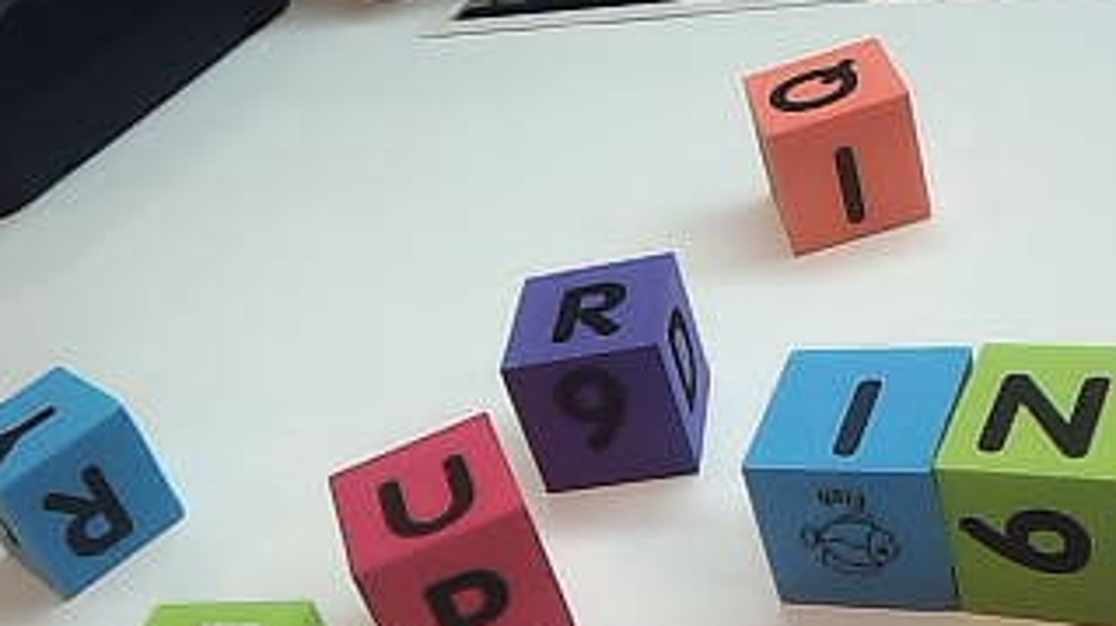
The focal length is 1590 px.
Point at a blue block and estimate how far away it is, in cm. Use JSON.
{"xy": [844, 491], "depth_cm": 40.5}
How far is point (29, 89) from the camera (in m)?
0.82
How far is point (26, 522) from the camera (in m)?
0.53
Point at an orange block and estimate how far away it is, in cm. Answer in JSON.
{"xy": [837, 131], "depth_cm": 55.0}
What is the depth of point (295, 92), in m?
0.85
